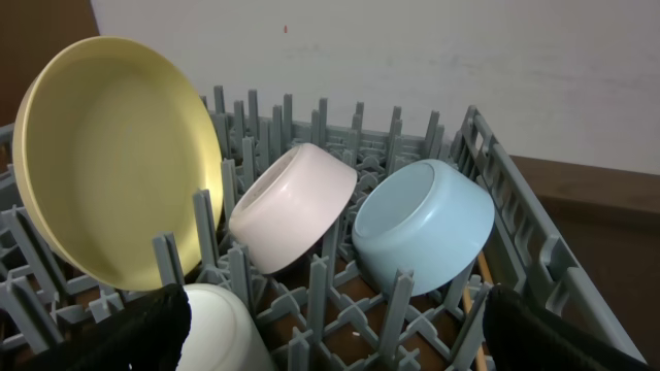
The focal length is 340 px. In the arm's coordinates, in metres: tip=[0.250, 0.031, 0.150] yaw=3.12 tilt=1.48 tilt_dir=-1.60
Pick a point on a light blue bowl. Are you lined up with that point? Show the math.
Light blue bowl: at (423, 226)
Going straight down, the gripper lands: below the picture
Gap right in the picture ≈ 0.067 m
Gap up in the picture ≈ 0.115 m
Picture right, in the arm's axes = (cos(yaw), sin(yaw)) = (cos(3.12), sin(3.12)) = (-1.000, 0.022)
Picture up, in the arm's axes = (-sin(yaw), cos(yaw)) = (-0.022, -1.000)
Move = gap right * picture right + gap up * picture up = 0.067 * (-1.000, 0.022) + 0.115 * (-0.022, -1.000) = (-0.070, -0.114) m
New position = tip + move = (0.250, 0.031) + (-0.070, -0.114) = (0.180, -0.083) m
Length of the move = sqrt((-0.070)^2 + (-0.114)^2) = 0.134 m
Lined up (within 0.02 m)? 0.134 >= 0.02, so no
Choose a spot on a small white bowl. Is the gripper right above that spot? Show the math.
Small white bowl: at (292, 204)
Going straight down, the gripper lands: below the picture
Gap right in the picture ≈ -0.024 m
Gap up in the picture ≈ 0.132 m
Picture right, in the arm's axes = (cos(yaw), sin(yaw)) = (cos(3.12), sin(3.12)) = (-1.000, 0.022)
Picture up, in the arm's axes = (-sin(yaw), cos(yaw)) = (-0.022, -1.000)
Move = gap right * picture right + gap up * picture up = -0.024 * (-1.000, 0.022) + 0.132 * (-0.022, -1.000) = (0.021, -0.133) m
New position = tip + move = (0.250, 0.031) + (0.021, -0.133) = (0.271, -0.102) m
Length of the move = sqrt(0.021^2 + (-0.133)^2) = 0.135 m
Lined up (within 0.02 m)? 0.135 >= 0.02, so no
